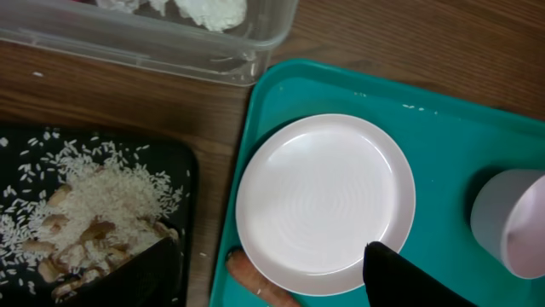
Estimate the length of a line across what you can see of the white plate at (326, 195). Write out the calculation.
Physical size ≈ 18.7 cm
Edges: (255, 266), (393, 141)
Size in the image = sqrt((393 - 255)^2 + (266 - 141)^2) = 186 px
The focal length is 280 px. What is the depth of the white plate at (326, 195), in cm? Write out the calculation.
Distance = focal length * physical size / size in the image = 280 * 18.7 / 186 = 28.2 cm
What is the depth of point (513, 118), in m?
0.31
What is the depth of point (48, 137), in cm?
24.6
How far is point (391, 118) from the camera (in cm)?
29.9
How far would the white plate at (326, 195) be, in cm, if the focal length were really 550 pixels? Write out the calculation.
Distance = focal length * physical size / size in the image = 550 * 18.7 / 186 = 55.3 cm
